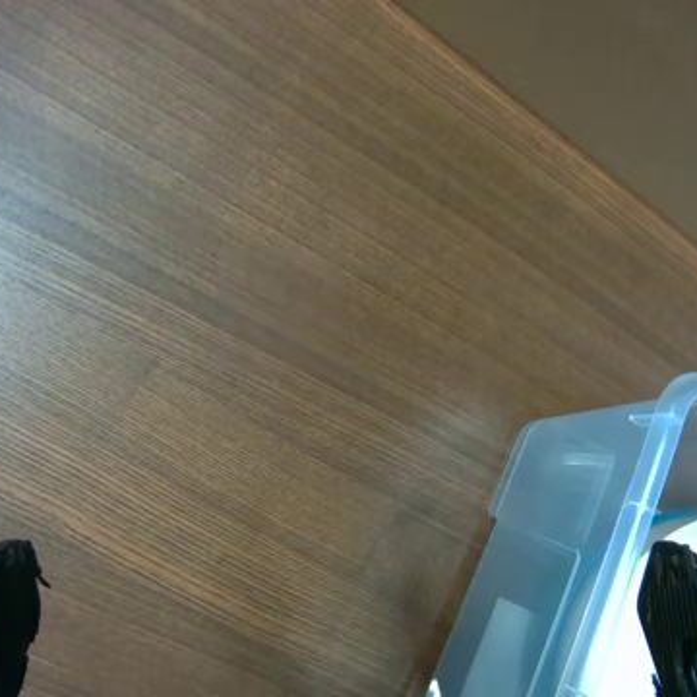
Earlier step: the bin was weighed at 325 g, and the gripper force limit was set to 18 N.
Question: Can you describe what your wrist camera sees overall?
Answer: The view looks down on a brown wood-grain surface with a plain grayish-brown area beyond its edge at the upper right. A translucent plastic bin with something white and blue inside sits at the lower right. Black gripper fingertips show at the lower left and lower right edges.

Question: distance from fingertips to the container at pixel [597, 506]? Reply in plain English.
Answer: Straight-line range from the fingertips to the container at pixel [597, 506]: 23.3 cm.

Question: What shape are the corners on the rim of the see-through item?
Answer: Rounded

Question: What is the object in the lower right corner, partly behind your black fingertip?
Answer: A clear plastic bin

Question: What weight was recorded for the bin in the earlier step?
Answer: 325 g

